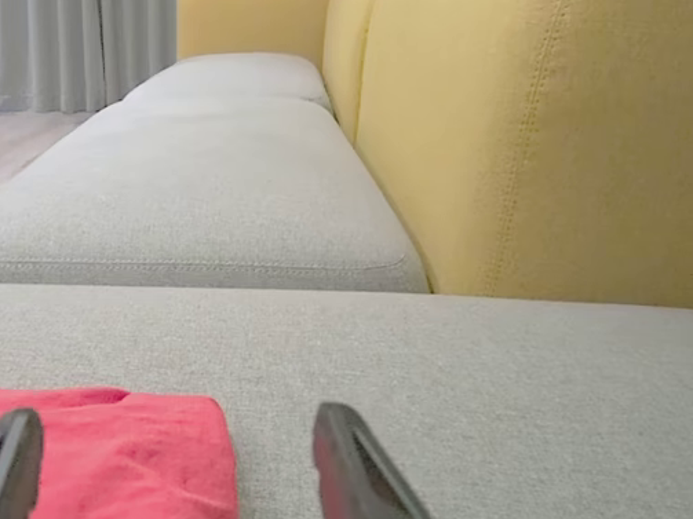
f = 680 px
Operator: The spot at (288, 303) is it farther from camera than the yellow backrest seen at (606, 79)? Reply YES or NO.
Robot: NO
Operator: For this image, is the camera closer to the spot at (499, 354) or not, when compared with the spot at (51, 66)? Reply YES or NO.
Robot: YES
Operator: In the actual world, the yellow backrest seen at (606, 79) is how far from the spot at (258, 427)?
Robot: approx. 44.7cm
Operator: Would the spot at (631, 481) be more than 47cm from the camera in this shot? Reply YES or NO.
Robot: NO
